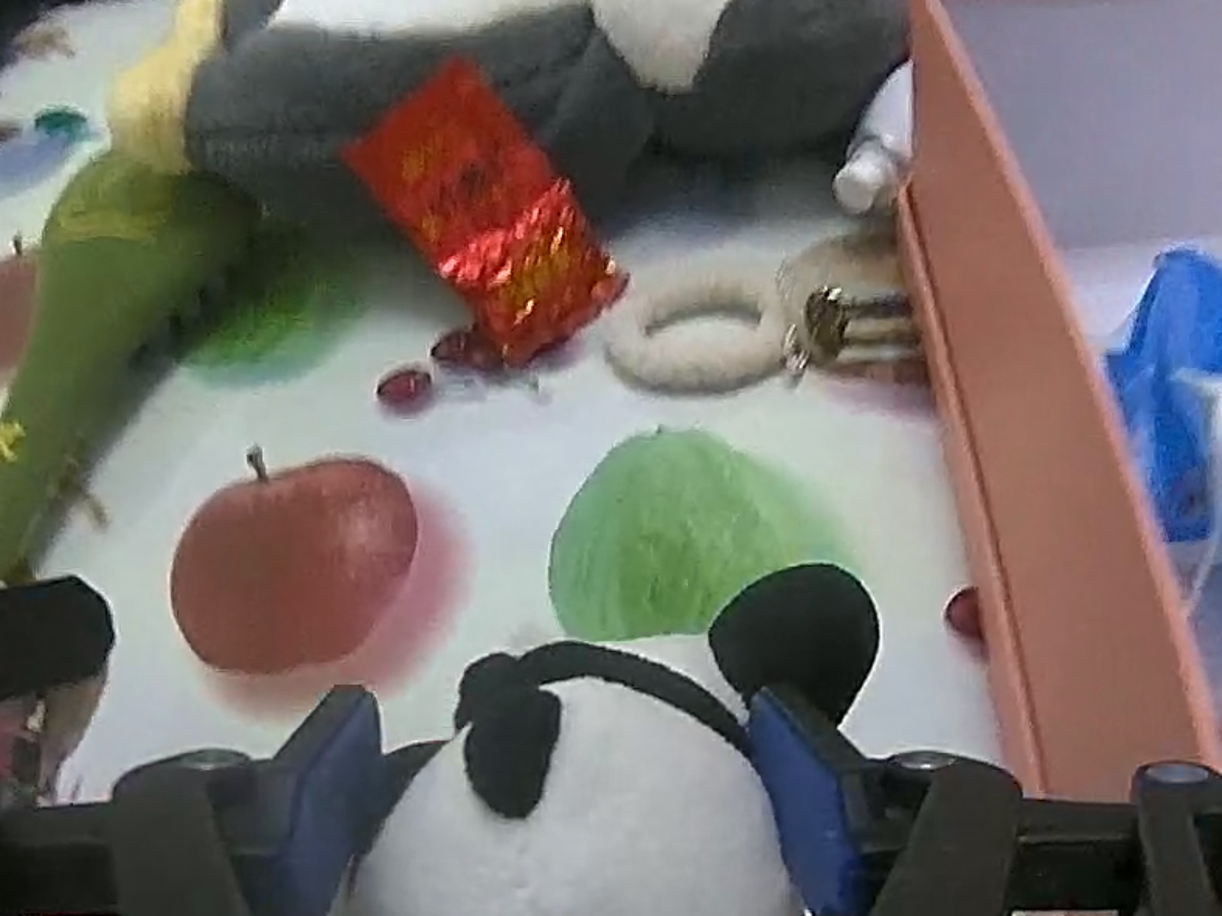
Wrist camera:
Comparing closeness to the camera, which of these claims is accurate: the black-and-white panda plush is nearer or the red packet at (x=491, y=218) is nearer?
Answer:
the black-and-white panda plush is nearer
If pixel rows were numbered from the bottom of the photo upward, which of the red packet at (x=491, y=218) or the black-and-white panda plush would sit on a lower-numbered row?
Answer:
the black-and-white panda plush
